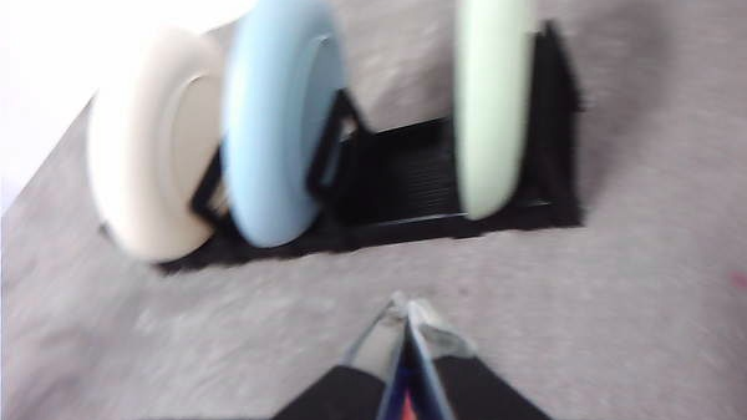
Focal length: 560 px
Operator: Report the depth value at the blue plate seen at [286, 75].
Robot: About 341 millimetres.
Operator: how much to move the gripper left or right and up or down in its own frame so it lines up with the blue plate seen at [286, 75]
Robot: Left by 73 millimetres / up by 23 millimetres.
